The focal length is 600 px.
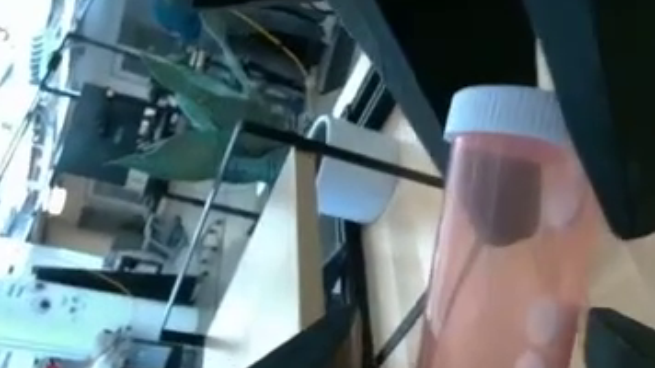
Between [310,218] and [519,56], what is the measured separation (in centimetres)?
20.6

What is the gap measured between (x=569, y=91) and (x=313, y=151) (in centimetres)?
28.1

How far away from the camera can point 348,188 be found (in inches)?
22.06

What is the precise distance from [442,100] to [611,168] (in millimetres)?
37

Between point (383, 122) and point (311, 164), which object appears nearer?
point (311, 164)

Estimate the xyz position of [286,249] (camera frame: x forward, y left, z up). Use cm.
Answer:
(30.6, 2.0, -3.3)

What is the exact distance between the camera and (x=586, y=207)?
3.15 inches

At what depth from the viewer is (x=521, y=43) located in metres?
0.112

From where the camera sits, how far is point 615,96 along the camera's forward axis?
2.71 inches

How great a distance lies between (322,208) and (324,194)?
0.018 metres

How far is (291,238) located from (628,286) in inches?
6.55

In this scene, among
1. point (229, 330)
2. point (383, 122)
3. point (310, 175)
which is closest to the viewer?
point (310, 175)

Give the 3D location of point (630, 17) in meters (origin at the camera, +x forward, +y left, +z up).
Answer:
(0.067, -0.036, 0.020)

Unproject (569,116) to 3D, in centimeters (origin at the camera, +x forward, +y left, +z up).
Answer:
(7.4, -3.1, 0.9)

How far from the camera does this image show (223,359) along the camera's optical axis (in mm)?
386

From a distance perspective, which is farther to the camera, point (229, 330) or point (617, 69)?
point (229, 330)

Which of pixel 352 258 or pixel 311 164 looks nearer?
pixel 311 164

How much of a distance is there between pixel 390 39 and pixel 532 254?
0.045m

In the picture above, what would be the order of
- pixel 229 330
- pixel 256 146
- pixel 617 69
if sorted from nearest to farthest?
1. pixel 617 69
2. pixel 229 330
3. pixel 256 146

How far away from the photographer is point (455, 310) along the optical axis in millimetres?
83

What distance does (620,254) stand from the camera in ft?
0.905

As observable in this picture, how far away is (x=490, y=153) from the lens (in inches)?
3.23

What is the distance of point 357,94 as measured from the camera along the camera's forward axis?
69.5cm
